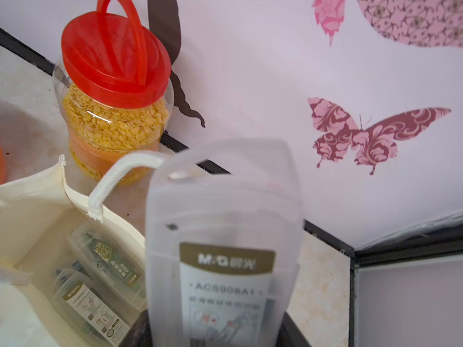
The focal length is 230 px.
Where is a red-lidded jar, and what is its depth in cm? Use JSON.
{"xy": [111, 75], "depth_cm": 22.3}
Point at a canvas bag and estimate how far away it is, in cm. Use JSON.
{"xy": [17, 225], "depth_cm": 24.0}
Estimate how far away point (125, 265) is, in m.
0.305
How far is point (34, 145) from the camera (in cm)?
36.0
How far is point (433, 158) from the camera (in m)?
0.365
